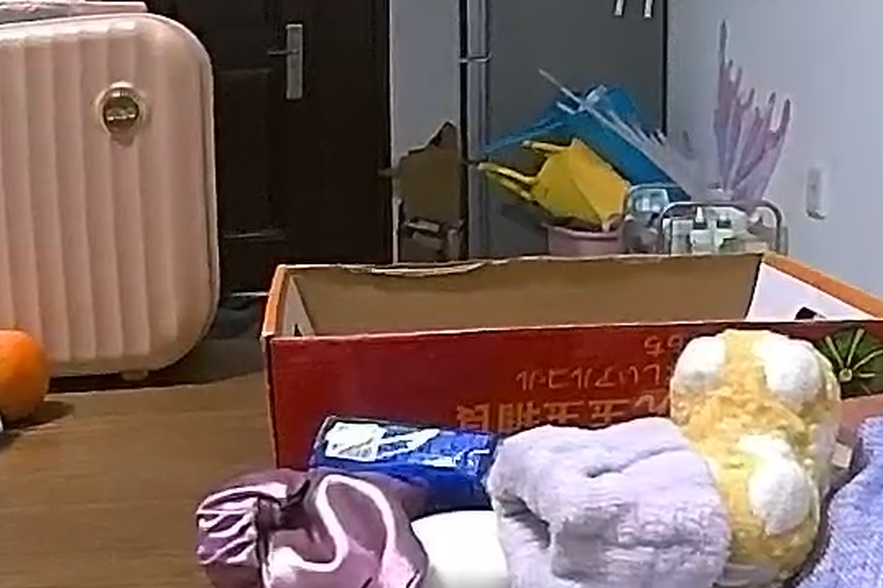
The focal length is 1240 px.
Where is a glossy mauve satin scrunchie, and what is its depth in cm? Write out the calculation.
Pixel: (323, 554)
Edge pixels: (204, 573), (425, 573)
Size in the image = 425 − 204 = 221 px
True size ≈ 7.2 cm
Distance from the camera = focal length × true size ÷ size in the image = 1240 × 7.2 ÷ 221 = 40.4 cm
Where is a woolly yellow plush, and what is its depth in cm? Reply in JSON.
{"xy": [752, 398], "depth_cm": 41.4}
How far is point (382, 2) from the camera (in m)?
4.734
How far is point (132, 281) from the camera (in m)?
0.735
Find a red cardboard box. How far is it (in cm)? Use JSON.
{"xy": [487, 347], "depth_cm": 57.9}
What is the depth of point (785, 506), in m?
0.388
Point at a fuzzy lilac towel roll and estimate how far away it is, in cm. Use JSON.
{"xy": [607, 516], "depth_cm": 33.9}
